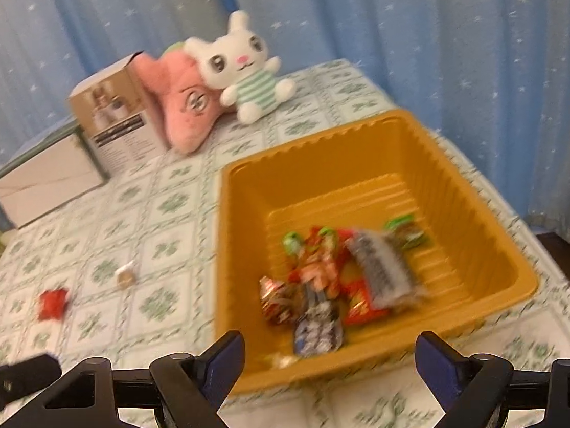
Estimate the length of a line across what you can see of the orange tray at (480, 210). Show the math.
True size ≈ 21.4 cm
Edge pixels: (215, 289), (487, 204)
Apparent size = sqrt((487 - 215)^2 + (289 - 204)^2) = 285 px
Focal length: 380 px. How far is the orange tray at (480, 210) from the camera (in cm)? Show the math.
Distance from the camera = focal length * true size / apparent size = 380 * 21.4 / 285 = 28.5 cm
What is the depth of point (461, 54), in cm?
75.9
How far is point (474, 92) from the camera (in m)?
0.814
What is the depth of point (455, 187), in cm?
29.4
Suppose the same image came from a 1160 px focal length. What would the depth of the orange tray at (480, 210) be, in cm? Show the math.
Distance from the camera = focal length * true size / apparent size = 1160 * 21.4 / 285 = 87.1 cm
